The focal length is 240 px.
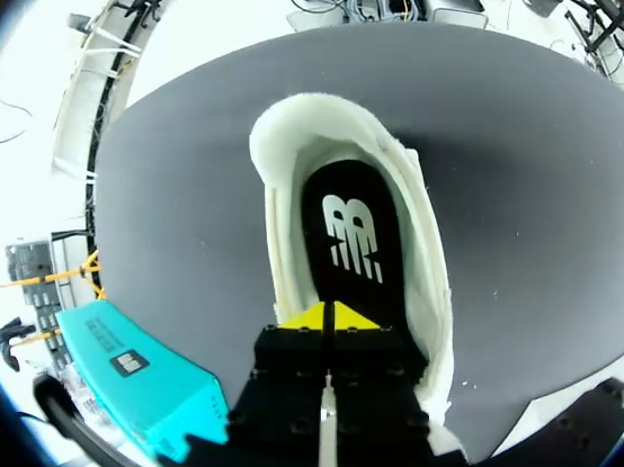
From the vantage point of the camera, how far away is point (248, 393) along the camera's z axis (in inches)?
2.39

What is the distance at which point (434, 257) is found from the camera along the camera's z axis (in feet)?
0.314

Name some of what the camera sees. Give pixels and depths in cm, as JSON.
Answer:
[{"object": "black insole", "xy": [347, 233], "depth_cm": 13.6}]

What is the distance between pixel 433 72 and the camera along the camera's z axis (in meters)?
0.145

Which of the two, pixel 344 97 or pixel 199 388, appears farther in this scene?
pixel 199 388

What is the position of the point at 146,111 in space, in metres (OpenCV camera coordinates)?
(-0.266, -0.185, 0.271)

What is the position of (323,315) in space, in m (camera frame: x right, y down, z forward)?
(0.005, 0.036, 0.100)

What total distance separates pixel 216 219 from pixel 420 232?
195 mm

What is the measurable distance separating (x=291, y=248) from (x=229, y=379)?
0.250m

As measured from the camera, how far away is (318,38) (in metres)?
0.174

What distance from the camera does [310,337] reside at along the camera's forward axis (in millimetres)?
81

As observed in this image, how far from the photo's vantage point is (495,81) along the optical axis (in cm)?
12.6

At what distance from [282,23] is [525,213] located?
4.880 feet

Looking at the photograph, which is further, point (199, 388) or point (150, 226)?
point (150, 226)

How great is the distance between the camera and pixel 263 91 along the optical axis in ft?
0.649

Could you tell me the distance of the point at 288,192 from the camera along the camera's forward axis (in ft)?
0.376

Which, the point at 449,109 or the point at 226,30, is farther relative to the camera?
the point at 226,30

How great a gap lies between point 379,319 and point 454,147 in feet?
0.447
